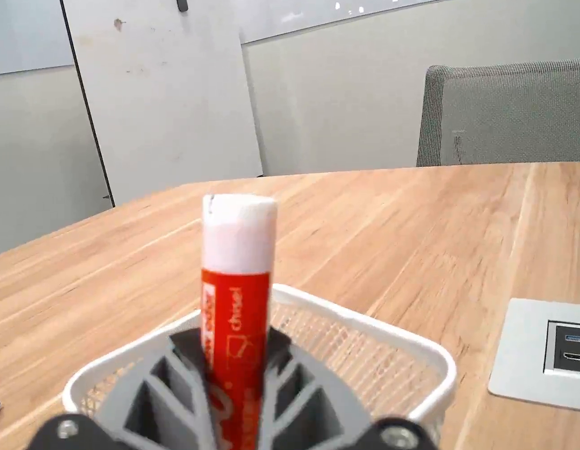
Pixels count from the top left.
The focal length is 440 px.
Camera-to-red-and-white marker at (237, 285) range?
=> ~10 cm
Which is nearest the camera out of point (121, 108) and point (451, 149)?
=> point (451, 149)
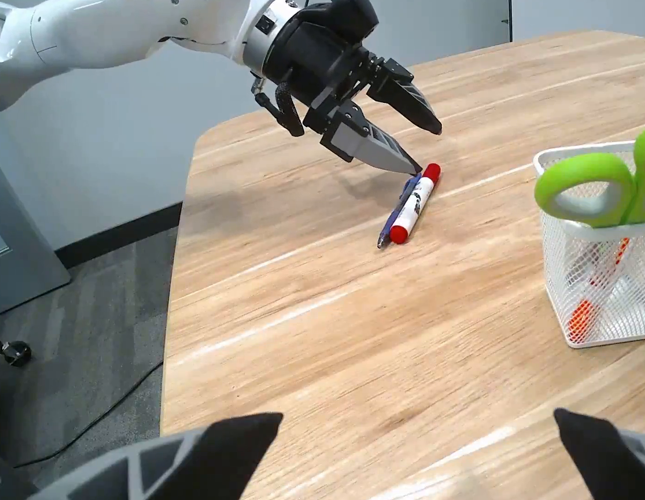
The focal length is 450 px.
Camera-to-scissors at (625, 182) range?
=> ~17 cm
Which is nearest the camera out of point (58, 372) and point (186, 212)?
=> point (186, 212)
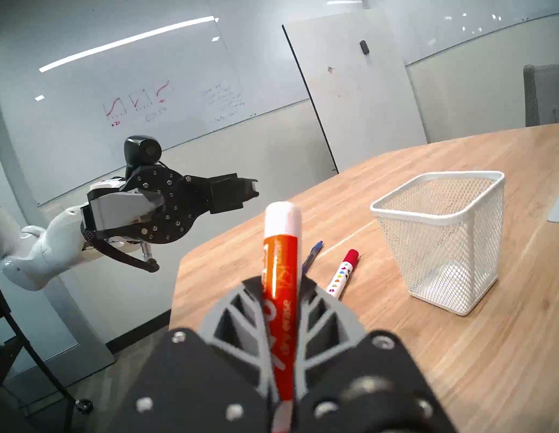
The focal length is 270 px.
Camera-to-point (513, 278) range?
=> ~23 cm
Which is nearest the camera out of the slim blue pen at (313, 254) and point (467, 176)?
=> point (467, 176)
